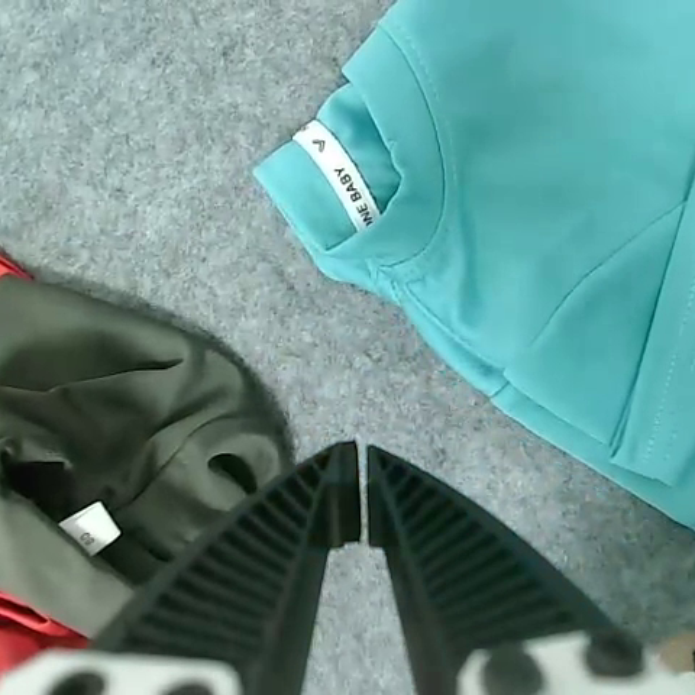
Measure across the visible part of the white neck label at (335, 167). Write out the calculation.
Actual size ≈ 3.9 cm
Edge pixels: (305, 125), (373, 221)
Size in pixels = √((373 − 305)² + (221 − 125)²) = 118 px
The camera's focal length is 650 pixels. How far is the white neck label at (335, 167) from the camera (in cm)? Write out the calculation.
Depth = focal length × actual size ÷ size in pixels = 650 × 3.9 ÷ 118 = 21.5 cm
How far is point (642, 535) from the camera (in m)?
0.24
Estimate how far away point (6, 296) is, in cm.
26.3
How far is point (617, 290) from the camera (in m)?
0.23
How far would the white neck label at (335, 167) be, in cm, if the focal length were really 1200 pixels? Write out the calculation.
Depth = focal length × actual size ÷ size in pixels = 1200 × 3.9 ÷ 118 = 39.7 cm
